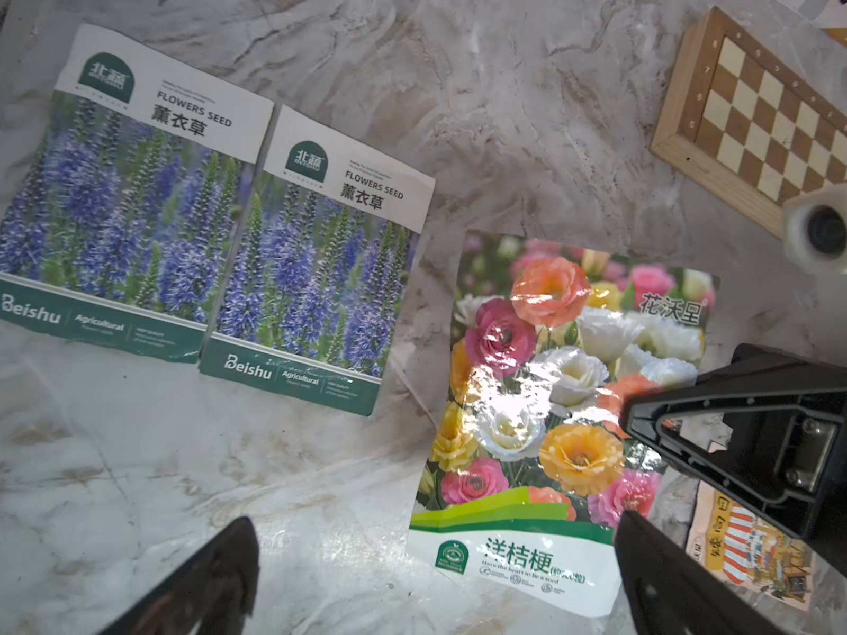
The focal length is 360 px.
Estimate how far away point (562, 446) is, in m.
0.172
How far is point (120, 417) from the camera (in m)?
0.213
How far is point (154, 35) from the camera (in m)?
0.225
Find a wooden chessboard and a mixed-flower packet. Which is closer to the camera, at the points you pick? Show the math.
Wooden chessboard: at (749, 130), depth ≈ 32.5 cm
Mixed-flower packet: at (577, 327), depth ≈ 16.3 cm
Comparison: 16.3 < 32.5
Answer: mixed-flower packet
